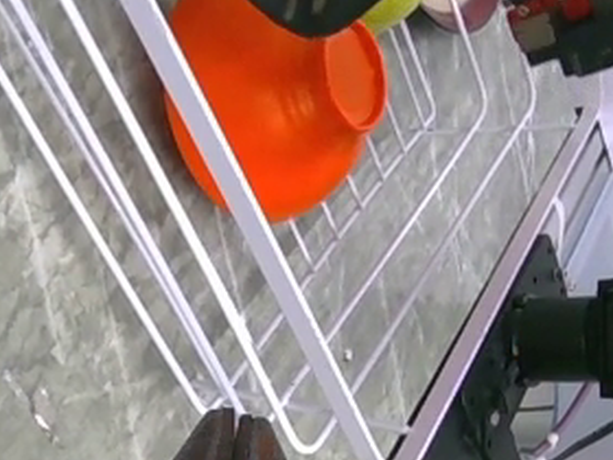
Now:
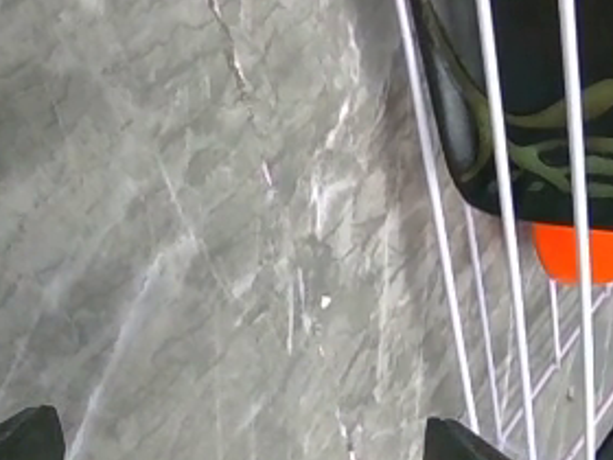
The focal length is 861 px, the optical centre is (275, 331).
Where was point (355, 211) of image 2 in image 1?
out of view
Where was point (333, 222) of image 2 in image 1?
out of view
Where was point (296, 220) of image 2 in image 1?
out of view
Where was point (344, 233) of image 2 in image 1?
out of view
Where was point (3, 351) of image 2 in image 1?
out of view
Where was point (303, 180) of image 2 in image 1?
out of view
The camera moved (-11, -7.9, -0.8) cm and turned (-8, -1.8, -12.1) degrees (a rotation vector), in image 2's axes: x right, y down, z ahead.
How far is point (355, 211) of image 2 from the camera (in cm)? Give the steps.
Same point in image 1: out of view, so can't triangulate
Estimated depth ≈ 30.6 cm
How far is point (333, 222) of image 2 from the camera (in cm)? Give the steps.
Same point in image 1: out of view, so can't triangulate
Estimated depth ≈ 29.9 cm
